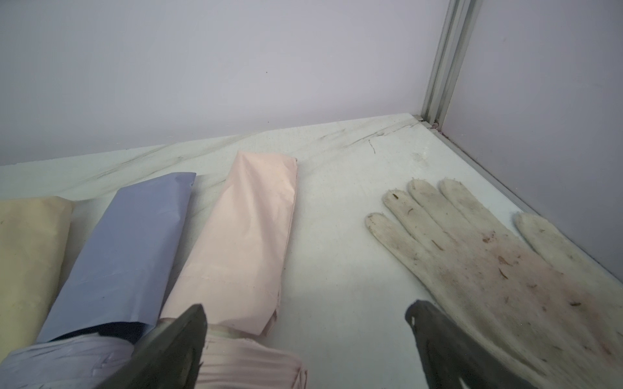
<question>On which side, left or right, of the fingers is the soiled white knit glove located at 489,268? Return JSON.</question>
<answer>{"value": "right"}</answer>
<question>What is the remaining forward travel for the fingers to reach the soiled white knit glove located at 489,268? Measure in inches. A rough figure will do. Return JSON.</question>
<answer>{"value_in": 3}</answer>
